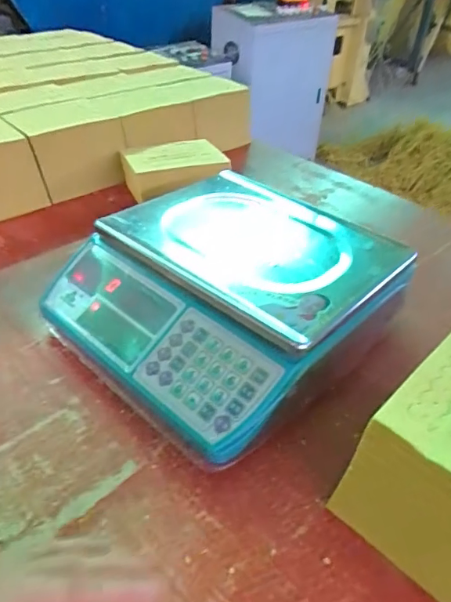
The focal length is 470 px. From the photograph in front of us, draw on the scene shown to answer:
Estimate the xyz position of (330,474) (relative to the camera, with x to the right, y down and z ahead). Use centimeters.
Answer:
(9.4, 15.6, 42.4)

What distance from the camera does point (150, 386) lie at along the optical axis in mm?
439

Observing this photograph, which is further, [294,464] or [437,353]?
[294,464]

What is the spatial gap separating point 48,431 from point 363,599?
0.973 ft

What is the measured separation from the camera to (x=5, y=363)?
1.662 feet

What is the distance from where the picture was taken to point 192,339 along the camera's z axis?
44.9 centimetres

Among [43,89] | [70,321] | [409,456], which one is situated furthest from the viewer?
[43,89]

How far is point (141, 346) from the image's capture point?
460 mm

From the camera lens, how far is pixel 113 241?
1.732ft

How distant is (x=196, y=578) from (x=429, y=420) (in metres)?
0.203

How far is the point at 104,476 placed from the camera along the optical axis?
405 mm

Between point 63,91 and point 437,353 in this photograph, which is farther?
point 63,91

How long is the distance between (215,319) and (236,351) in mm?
41

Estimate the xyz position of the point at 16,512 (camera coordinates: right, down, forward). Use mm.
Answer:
(-166, 168, 375)

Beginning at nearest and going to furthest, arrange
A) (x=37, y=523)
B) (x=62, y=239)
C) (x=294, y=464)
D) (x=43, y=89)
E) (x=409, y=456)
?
(x=409, y=456), (x=37, y=523), (x=294, y=464), (x=62, y=239), (x=43, y=89)

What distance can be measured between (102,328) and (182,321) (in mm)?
88

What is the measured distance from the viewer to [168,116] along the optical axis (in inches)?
35.57

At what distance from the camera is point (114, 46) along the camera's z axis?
1185 mm

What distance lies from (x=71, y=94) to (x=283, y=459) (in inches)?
31.98

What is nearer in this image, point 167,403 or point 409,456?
point 409,456

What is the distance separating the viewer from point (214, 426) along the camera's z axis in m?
0.402

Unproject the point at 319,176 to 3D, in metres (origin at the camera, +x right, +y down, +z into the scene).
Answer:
(0.189, -0.250, 0.953)

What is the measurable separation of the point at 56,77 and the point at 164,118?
0.236m
